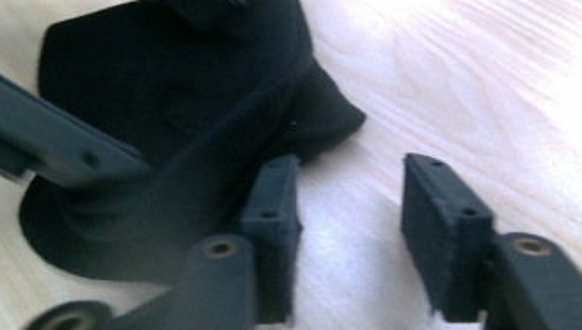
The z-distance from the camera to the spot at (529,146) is 0.12 m.
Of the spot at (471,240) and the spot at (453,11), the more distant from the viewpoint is the spot at (453,11).
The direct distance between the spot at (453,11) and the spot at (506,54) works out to 0.03 m.
